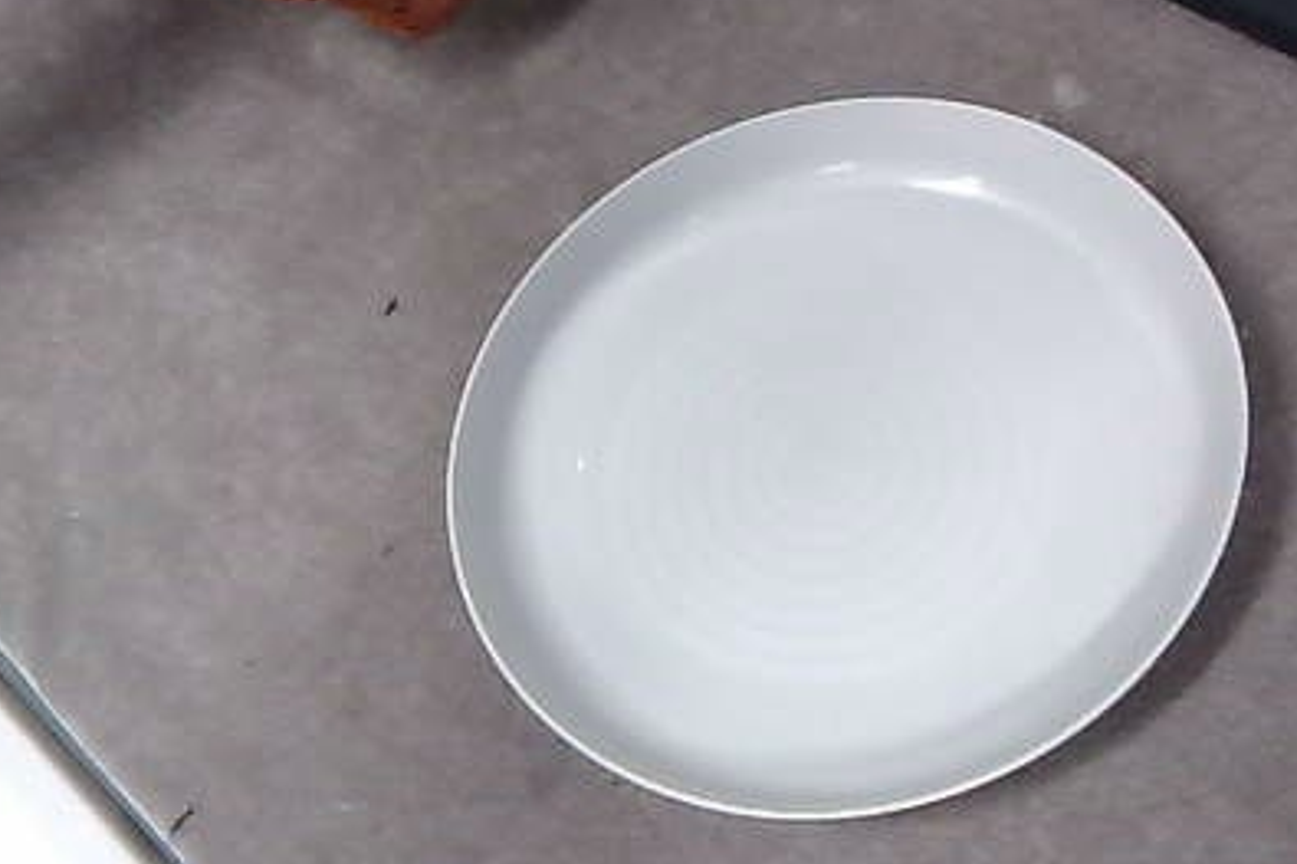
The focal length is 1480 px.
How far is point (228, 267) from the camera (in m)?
0.463
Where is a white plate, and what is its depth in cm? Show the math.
Location: (848, 441)
Opposite edges: (451, 458), (1242, 458)
Apparent span = 1242 − 451 = 791 px
True span ≈ 18.4 cm
Distance = focal length × true span / apparent span = 1480 × 18.4 / 791 = 34.4 cm
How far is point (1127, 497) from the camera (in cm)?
33.2
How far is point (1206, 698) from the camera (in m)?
0.317
